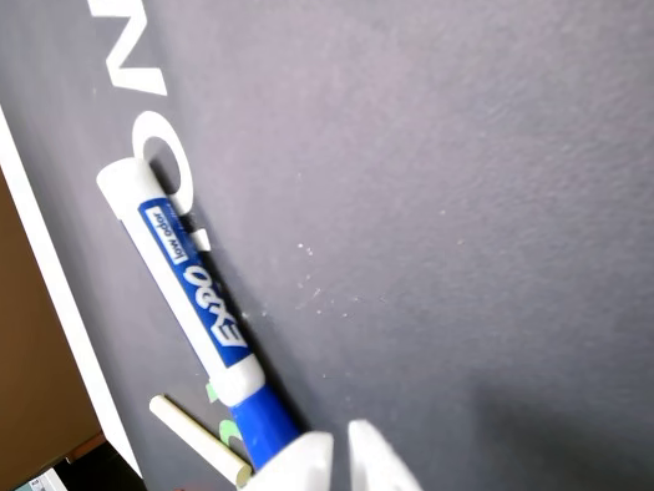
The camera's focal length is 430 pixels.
[request] how far away is point [603, 362] from the camera in this shot
[reply] 7.3 centimeters
[request] Could you estimate how far point [594, 435] is from the camera?
[reply] 7.8 centimeters
[request] How far back from point [583, 147] is point [317, 396] along the optical axis?
[reply] 7.3 centimeters
[request] distance from camera to point [167, 391]?
[reply] 24.0 centimeters
[request] Figure out whether point [419, 385] or point [16, 443] is nearer the camera.
[reply] point [419, 385]
